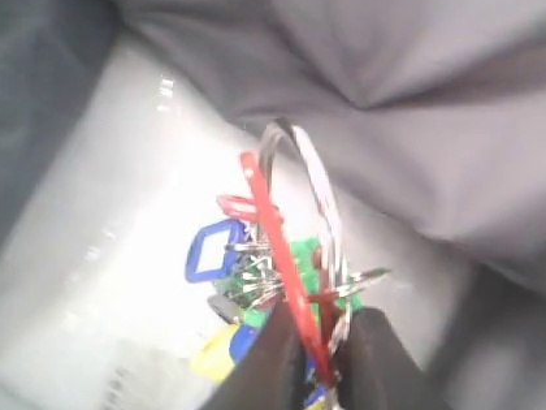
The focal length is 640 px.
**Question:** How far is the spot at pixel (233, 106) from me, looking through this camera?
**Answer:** The distance between the lens and the spot at pixel (233, 106) is 0.327 m.

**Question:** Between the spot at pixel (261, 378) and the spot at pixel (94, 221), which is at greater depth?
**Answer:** Comparing the spot at pixel (261, 378) with the spot at pixel (94, 221), the object at greater depth is the spot at pixel (94, 221).

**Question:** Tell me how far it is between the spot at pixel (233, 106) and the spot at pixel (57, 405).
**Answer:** Between the spot at pixel (233, 106) and the spot at pixel (57, 405), the distance is 0.160 m.

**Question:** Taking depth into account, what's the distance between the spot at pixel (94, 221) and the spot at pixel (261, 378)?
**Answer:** In the real scene, the spot at pixel (94, 221) and the spot at pixel (261, 378) are separated by 0.248 m, point to point.

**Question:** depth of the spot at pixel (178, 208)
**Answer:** The distance between the lens and the spot at pixel (178, 208) is 0.327 m.

